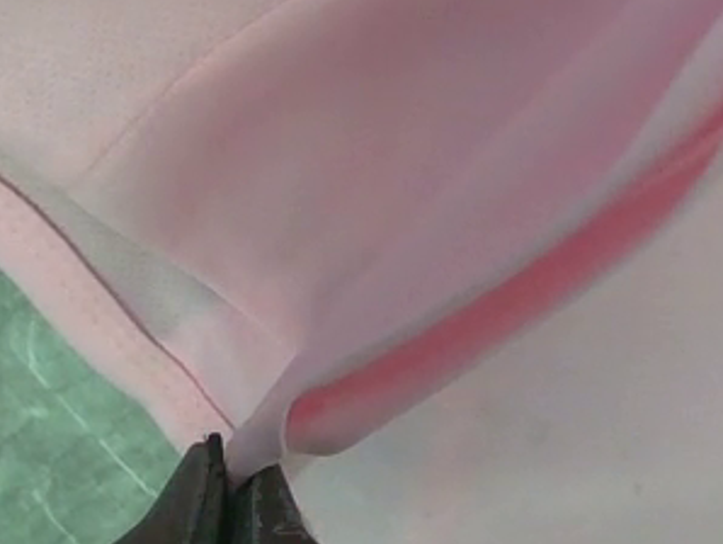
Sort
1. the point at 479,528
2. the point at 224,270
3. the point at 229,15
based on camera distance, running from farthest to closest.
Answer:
the point at 479,528, the point at 224,270, the point at 229,15

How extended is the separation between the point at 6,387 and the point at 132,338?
0.03 metres

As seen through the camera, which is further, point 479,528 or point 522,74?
point 479,528

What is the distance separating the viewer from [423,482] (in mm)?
210

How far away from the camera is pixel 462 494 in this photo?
0.698ft

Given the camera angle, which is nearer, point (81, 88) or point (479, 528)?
point (81, 88)

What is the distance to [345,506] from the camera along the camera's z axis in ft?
0.69

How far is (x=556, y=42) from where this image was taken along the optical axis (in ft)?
0.60

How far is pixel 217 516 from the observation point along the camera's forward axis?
0.11 metres

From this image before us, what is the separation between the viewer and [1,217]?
175 mm

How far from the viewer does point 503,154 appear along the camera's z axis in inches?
7.48

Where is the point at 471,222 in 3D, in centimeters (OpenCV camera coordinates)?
(2.1, -0.9, 19.2)

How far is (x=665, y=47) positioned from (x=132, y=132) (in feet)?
0.33

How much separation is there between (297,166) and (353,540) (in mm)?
87

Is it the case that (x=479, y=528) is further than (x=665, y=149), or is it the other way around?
(x=479, y=528)

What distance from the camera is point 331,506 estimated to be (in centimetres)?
21.0

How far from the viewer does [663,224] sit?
0.20 m

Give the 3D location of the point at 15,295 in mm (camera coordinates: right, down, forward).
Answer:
(-69, 5, 185)

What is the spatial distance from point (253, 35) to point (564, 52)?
0.06m

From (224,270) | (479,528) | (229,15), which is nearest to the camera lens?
(229,15)

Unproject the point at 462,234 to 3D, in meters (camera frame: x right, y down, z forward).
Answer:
(0.020, -0.007, 0.193)

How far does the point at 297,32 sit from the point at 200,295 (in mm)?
56

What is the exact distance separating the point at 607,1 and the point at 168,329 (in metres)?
0.10
